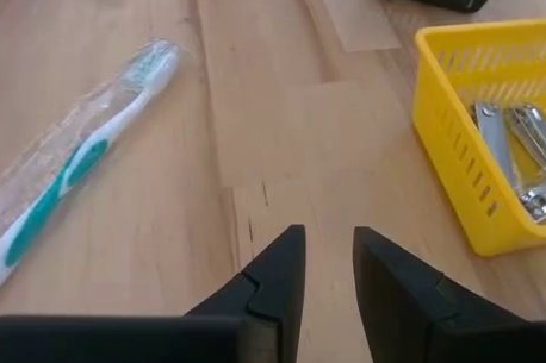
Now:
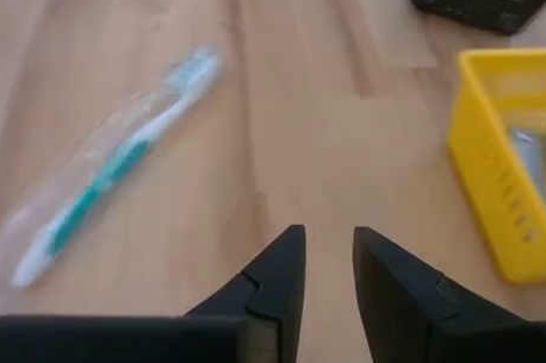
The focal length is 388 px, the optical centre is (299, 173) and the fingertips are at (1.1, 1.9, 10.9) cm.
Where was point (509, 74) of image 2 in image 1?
[466, 49]
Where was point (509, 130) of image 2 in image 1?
[473, 106]
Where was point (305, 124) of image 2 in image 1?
[270, 113]
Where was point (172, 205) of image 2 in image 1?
[135, 204]
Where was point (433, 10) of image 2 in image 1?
out of view
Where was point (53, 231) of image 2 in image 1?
[9, 241]
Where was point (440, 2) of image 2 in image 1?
out of view
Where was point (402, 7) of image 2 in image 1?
out of view
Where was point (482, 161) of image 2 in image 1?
[445, 138]
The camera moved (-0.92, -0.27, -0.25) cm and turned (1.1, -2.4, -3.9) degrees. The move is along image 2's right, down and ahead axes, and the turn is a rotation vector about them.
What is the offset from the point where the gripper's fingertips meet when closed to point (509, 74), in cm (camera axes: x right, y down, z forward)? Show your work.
Match in image 1: (466, 49)
Lens distortion: small, but the point shifts too little to triangulate reliably
Depth by eye: about 20.1 cm
Right of the camera = (x - centre x) * depth / focal length = (509 - 299) * 20.1 / 388 = 10.9 cm
Down from the camera = (y - centre y) * depth / focal length = (74 - 173) * 20.1 / 388 = -5.1 cm
Offset = (right, down, depth) - fingertips = (10.9, -5.1, 20.1) - (1.1, 1.9, 10.9) = (9.8, -7.0, 9.2) cm
Between the fingers? no
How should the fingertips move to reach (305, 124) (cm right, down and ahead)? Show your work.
Match in image 1: (270, 113)
Lens distortion: small
Corrected for the turn = (270, 113) rotated by (-1.1, 2.4, 3.9) degrees = (290, 119)
Shift in x = 290 - 305 = -15 px
Pixels from centre = 290 - 299 = -9 px
Depth = (focal length * move right - pixels from centre * move ahead) / shift = (388 * (-0.92) - (-9) * (-0.25)) / (-15) = (-356.96 - 2.25) / (-15) = -359.21 / (-15) = 23.9 cm
Right of the camera = (x - centre x) * depth / focal length = (305 - 299) * 23.9 / 388 = 0.4 cm
Down from the camera = (y - centre y) * depth / focal length = (124 - 173) * 23.9 / 388 = -3.0 cm
Offset = (right, down, depth) - fingertips = (0.4, -3.0, 23.9) - (1.1, 1.9, 10.9) = (-0.7, -4.9, 13.0) cm
Between the fingers? no
